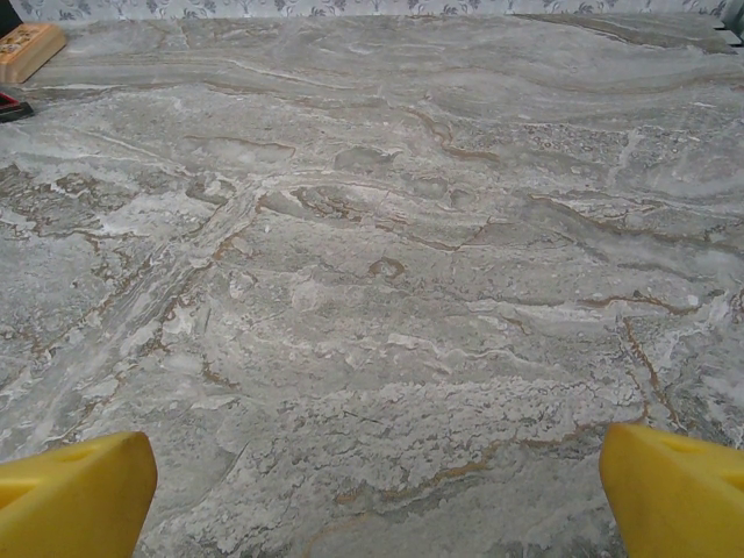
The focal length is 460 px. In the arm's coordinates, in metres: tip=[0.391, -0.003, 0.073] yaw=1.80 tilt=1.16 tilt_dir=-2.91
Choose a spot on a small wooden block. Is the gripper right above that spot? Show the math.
Small wooden block: at (26, 49)
Spot straight below the gripper: (383, 520)
Gap right in the picture ≈ -0.238 m
Gap up in the picture ≈ 0.296 m
Picture right, in the arm's axes = (cos(yaw), sin(yaw)) = (cos(1.80), sin(1.80)) = (-0.227, 0.974)
Picture up, in the arm's axes = (-sin(yaw), cos(yaw)) = (-0.974, -0.227)
Move = gap right * picture right + gap up * picture up = -0.238 * (-0.227, 0.974) + 0.296 * (-0.974, -0.227) = (-0.234, -0.299) m
New position = tip + move = (0.391, -0.003) + (-0.234, -0.299) = (0.157, -0.302) m
Distance to move = sqrt((-0.234)^2 + (-0.299)^2) = 0.380 m
Lined up (within 0.02 m)? 0.380 >= 0.02, so no
